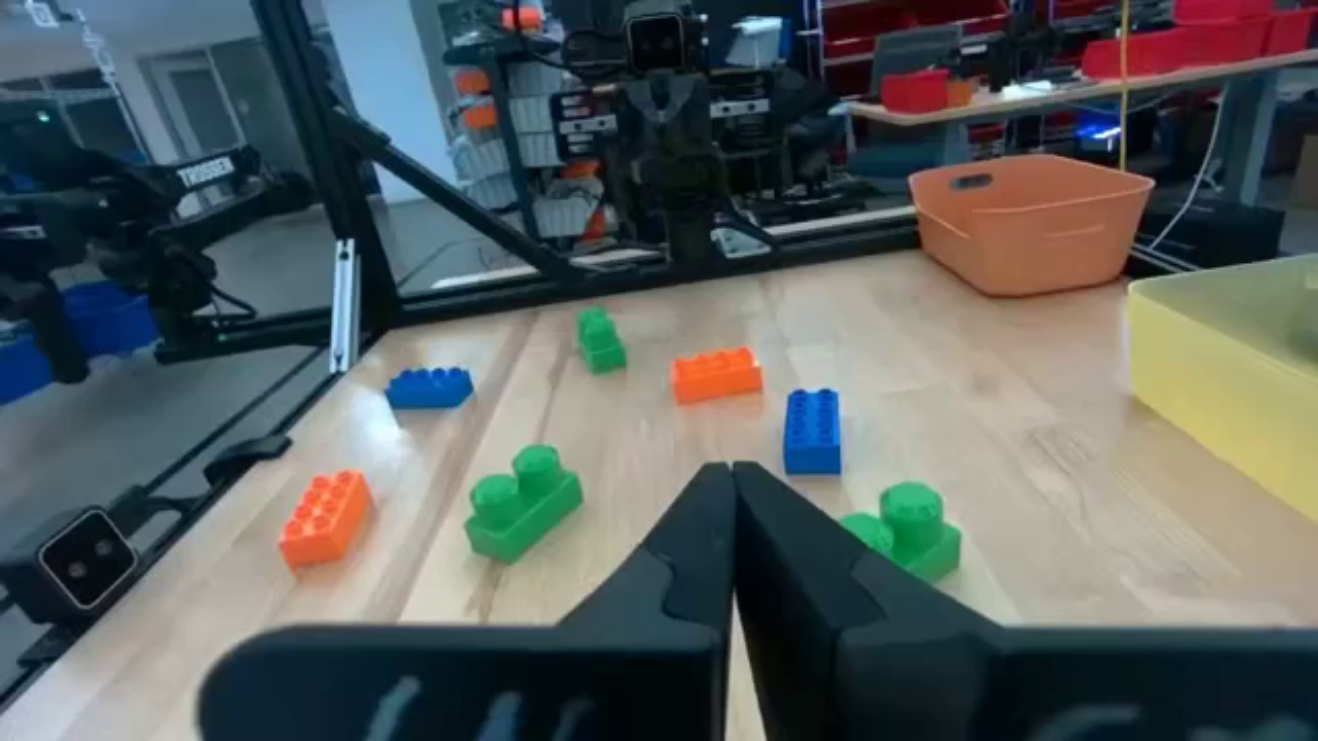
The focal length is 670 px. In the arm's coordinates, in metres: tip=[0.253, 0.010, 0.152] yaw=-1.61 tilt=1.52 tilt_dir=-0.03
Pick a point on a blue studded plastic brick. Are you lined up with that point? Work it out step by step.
Blue studded plastic brick: pixel (812, 431)
Going straight down, the gripper lands: below the picture
Error right in the picture ≈ 0.055 m
Error up in the picture ≈ 0.246 m
Picture right, in the arm's axes = (cos(yaw), sin(yaw)) = (cos(-1.61), sin(-1.61)) = (-0.039, -0.999)
Picture up, in the arm's axes = (-sin(yaw), cos(yaw)) = (0.999, -0.039)
Move = error right × picture right + error up × picture up = 0.055 × (-0.039, -0.999) + 0.246 × (0.999, -0.039) = (0.244, -0.065) m
Goal = tip + move = (0.253, 0.010) + (0.244, -0.065) = (0.497, -0.055) m
Distance to move = √(0.244² + (-0.065)²) = 0.253 m
Lined up (within 0.02 m)? 0.253 ≥ 0.02, so no
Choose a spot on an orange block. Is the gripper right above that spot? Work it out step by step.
Orange block: pixel (721, 373)
Going straight down, the gripper lands: below the picture
Error right in the picture ≈ 0.011 m
Error up in the picture ≈ 0.343 m
Picture right, in the arm's axes = (cos(yaw), sin(yaw)) = (cos(-1.61), sin(-1.61)) = (-0.039, -0.999)
Picture up, in the arm's axes = (-sin(yaw), cos(yaw)) = (0.999, -0.039)
Move = error right × picture right + error up × picture up = 0.011 × (-0.039, -0.999) + 0.343 × (0.999, -0.039) = (0.342, -0.024) m
Goal = tip + move = (0.253, 0.010) + (0.342, -0.024) = (0.595, -0.014) m
Distance to move = √(0.342² + (-0.024)²) = 0.343 m
Lined up (within 0.02 m)? 0.343 ≥ 0.02, so no
